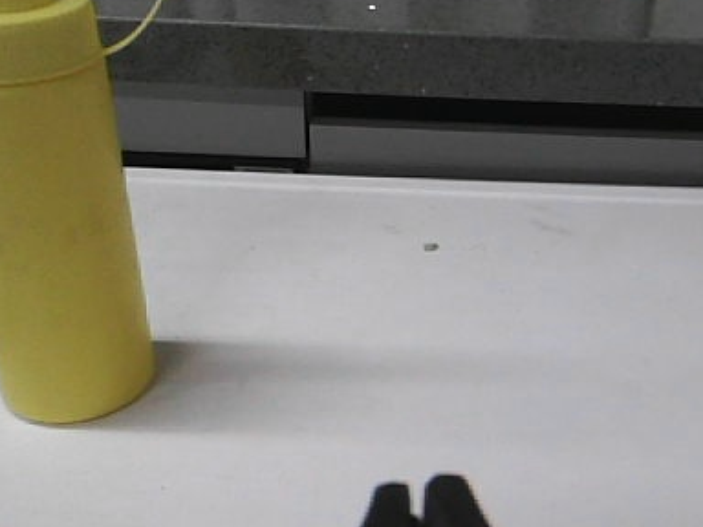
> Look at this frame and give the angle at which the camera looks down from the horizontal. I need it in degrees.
Approximately 30 deg
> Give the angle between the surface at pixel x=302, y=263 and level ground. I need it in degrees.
Approximately 0 deg
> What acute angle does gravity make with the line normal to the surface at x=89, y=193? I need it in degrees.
Approximately 88 deg
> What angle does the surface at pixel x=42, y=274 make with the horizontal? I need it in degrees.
Approximately 87 deg
